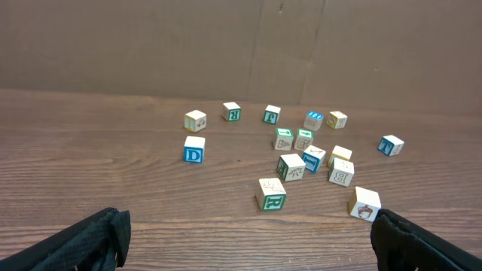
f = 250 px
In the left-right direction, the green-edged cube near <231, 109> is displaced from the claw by one inch to the left.
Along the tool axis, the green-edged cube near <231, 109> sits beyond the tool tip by sixteen inches.
